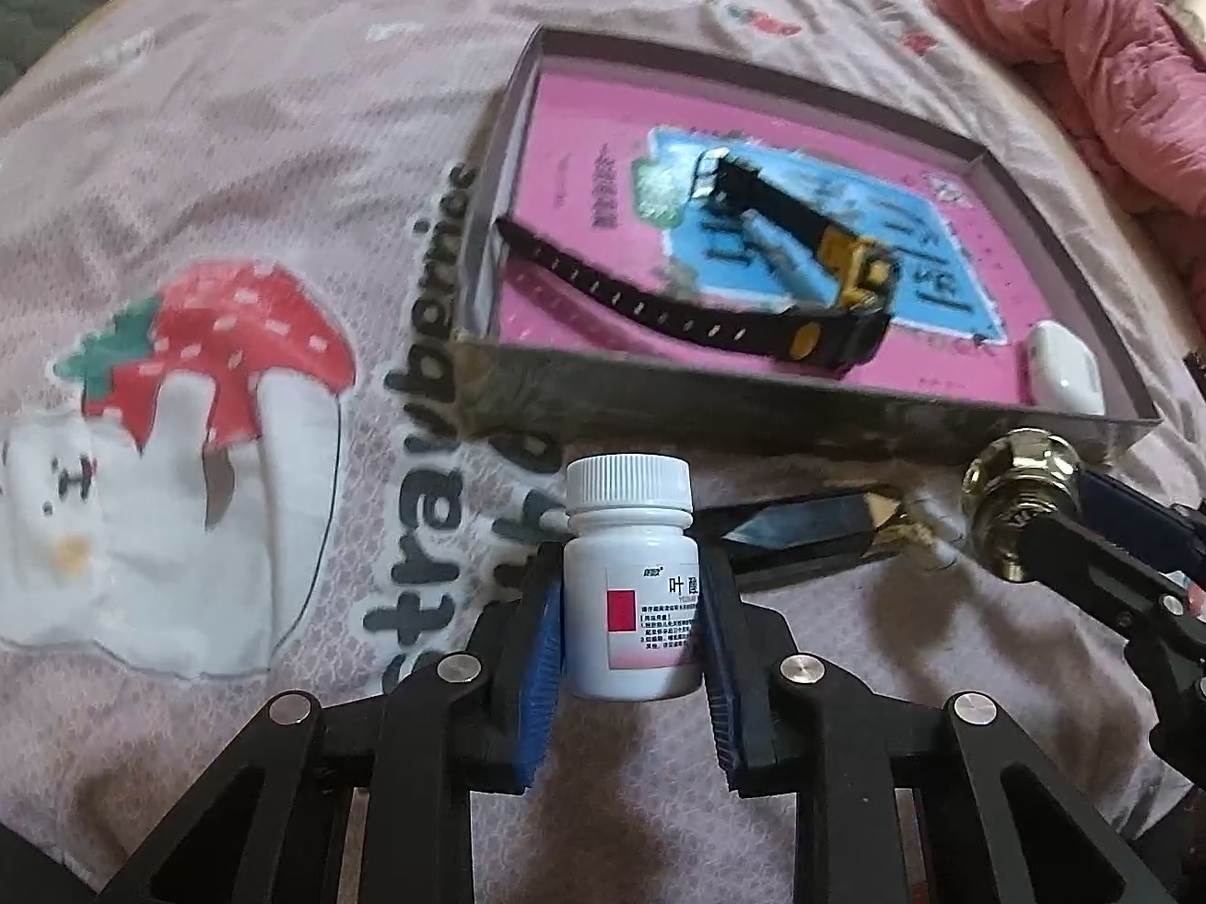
Q: check: width of the white pill bottle < 1 centimetre? Write 1 for yes and 0 for no.
A: 0
